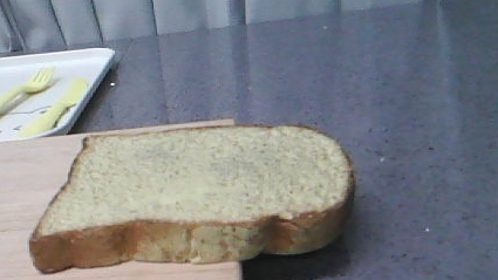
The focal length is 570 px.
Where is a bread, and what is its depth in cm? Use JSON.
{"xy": [232, 192], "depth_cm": 26.3}
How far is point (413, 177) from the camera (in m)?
0.32
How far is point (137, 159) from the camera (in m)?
0.31
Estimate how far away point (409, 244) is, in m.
0.27
